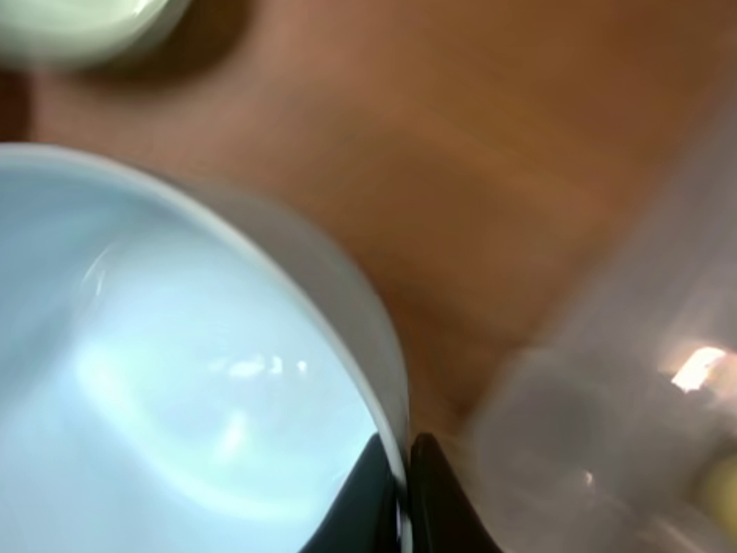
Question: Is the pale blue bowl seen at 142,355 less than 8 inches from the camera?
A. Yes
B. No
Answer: A

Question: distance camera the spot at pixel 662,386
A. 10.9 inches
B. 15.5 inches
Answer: A

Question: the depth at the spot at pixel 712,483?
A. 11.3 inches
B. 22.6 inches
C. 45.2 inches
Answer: A

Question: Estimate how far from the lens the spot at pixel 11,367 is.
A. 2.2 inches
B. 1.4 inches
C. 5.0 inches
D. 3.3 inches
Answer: C

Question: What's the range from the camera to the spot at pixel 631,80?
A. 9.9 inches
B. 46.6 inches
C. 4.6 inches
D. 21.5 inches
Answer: A

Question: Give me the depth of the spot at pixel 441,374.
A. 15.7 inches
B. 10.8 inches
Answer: B

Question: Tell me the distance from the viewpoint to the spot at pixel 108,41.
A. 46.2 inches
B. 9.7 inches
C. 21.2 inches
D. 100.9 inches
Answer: B

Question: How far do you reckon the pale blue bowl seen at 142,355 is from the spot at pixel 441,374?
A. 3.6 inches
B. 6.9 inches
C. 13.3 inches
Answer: B

